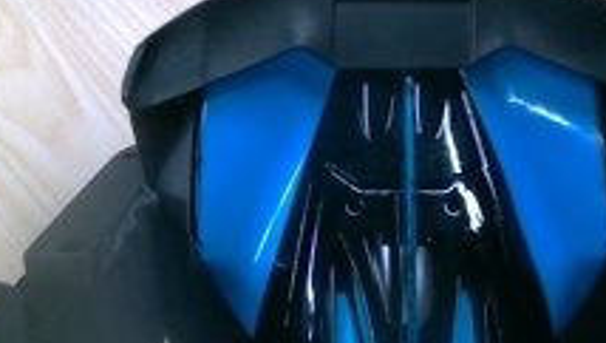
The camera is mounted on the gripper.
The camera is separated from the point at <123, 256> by 7.3 centimeters.
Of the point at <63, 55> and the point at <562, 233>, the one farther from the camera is the point at <63, 55>.
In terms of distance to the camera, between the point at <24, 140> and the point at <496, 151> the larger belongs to the point at <24, 140>.
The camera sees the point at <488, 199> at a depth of 7.8 centimeters.
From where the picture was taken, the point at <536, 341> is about 7.9 centimeters away.
